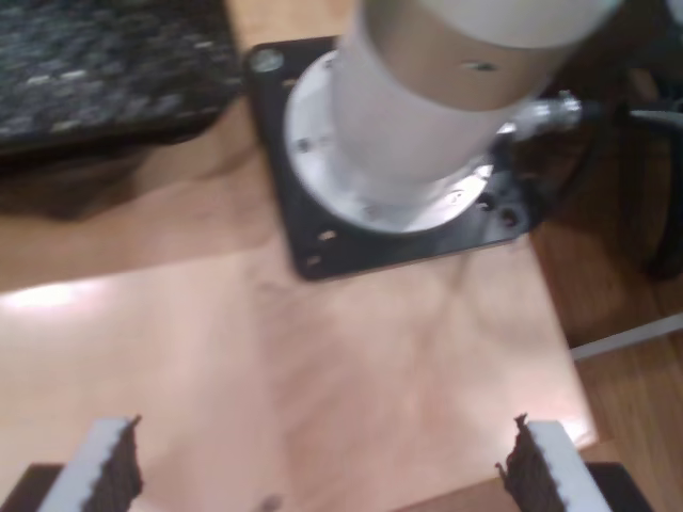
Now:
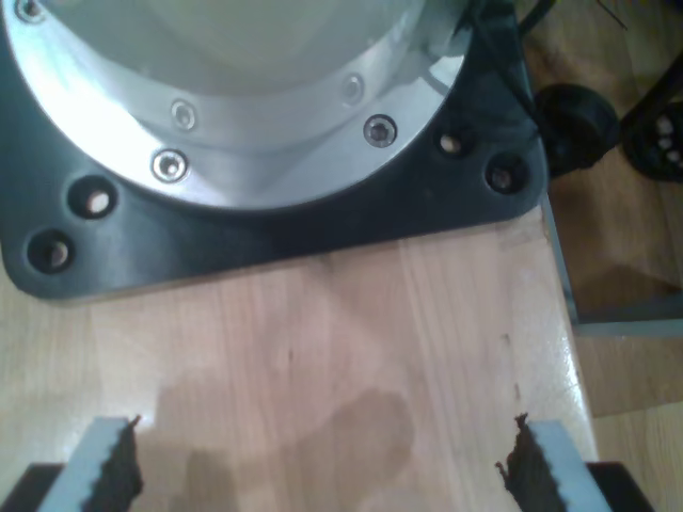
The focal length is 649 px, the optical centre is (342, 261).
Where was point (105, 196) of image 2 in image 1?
[332, 231]
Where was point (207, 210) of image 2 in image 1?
[389, 233]
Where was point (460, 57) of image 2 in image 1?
[491, 165]
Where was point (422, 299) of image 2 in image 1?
[478, 277]
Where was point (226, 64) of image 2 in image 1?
moved
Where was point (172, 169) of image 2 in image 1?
[371, 215]
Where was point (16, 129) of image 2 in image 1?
[291, 202]
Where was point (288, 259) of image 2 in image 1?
[419, 258]
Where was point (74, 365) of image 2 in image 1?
[323, 311]
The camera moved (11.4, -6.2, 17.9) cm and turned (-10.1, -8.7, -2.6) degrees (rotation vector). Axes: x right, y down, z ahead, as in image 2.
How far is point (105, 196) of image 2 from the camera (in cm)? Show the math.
Same point in image 1: (332, 231)
Lens distortion: small
With the camera's turn undone = (332, 231) rotated by (10.1, 8.7, 2.6) degrees = (436, 115)
Shift in x = 436 - 105 = 331 px
Pixels from centre = 436 - 342 = 94 px
Depth = (focal length · move right - pixels from centre · move ahead) / shift = (649 · 11.4 - 94 · 17.9) / 331 = (7398.6 - 1682.6) / 331 = 5716 / 331 = 17.3 cm
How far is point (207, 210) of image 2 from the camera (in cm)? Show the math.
Same point in image 1: (389, 233)
Lens distortion: small
With the camera's turn undone = (389, 233) rotated by (10.1, 8.7, 2.6) degrees = (496, 119)
Shift in x = 496 - 207 = 289 px
Pixels from centre = 496 - 342 = 154 px
Depth = (focal length · move right - pixels from centre · move ahead) / shift = (649 · 11.4 - 154 · 17.9) / 289 = (7398.6 - 2756.6) / 289 = 4642 / 289 = 16.1 cm
